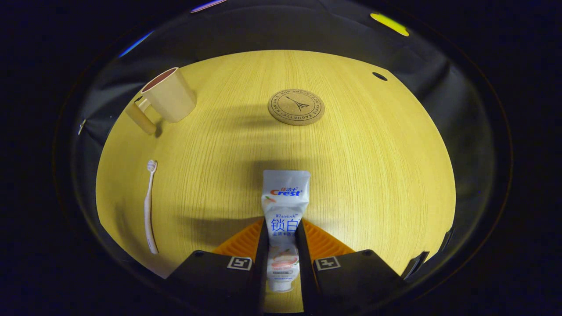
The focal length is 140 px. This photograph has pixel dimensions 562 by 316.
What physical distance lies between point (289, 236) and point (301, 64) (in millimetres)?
418

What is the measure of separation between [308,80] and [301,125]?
5.91 inches

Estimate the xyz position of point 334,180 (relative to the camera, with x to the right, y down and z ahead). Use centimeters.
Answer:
(6.5, 2.5, 16.6)

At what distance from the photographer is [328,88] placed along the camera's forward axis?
0.245m

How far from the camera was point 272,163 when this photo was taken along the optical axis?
6.89 inches

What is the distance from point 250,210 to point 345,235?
0.391 feet

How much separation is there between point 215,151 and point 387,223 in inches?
10.60

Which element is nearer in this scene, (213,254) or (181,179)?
(213,254)

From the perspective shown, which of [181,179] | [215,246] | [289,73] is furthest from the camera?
[289,73]

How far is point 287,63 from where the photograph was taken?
29.0 cm

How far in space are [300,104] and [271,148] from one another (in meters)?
0.106

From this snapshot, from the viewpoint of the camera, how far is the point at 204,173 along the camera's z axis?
16.8 cm

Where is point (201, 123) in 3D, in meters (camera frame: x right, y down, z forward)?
(-0.132, -0.073, 0.201)

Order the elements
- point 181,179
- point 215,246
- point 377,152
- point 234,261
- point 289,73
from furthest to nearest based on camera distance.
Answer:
point 289,73 → point 377,152 → point 181,179 → point 215,246 → point 234,261

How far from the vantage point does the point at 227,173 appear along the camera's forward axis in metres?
0.169

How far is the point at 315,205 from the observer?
15.3 centimetres

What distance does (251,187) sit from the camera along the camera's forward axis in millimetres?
163

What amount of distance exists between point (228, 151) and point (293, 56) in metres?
0.391

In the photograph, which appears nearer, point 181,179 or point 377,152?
point 181,179

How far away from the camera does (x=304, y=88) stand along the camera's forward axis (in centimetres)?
24.2

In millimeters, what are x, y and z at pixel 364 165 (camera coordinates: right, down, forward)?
(116, 5, 175)

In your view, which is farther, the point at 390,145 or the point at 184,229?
the point at 390,145

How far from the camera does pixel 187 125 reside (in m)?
0.199
